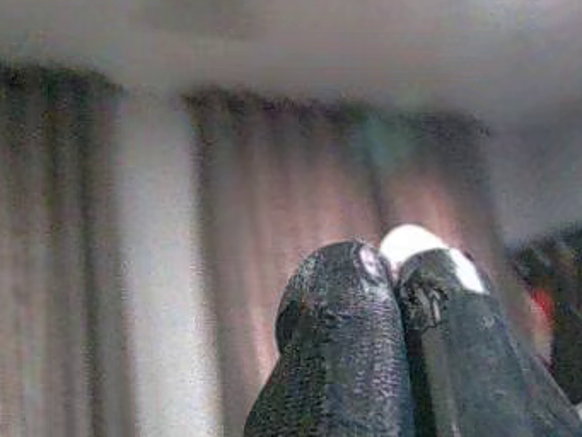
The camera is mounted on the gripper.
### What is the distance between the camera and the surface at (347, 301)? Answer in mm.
About 71 mm

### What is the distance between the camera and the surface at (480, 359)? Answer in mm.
About 65 mm

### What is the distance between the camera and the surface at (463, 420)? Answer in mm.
About 62 mm

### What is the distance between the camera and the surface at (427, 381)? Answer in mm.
About 67 mm

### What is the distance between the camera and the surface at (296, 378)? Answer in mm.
About 67 mm

